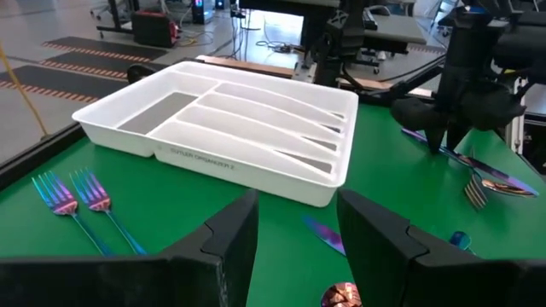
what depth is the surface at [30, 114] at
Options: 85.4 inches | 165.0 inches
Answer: 85.4 inches
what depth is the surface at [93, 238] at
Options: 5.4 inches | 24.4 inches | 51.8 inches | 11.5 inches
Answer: 11.5 inches
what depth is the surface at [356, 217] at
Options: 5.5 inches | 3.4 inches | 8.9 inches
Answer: 3.4 inches
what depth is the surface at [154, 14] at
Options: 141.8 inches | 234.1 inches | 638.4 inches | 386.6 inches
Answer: 141.8 inches
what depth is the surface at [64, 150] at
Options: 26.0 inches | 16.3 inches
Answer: 16.3 inches
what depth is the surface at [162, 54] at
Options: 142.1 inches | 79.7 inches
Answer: 142.1 inches
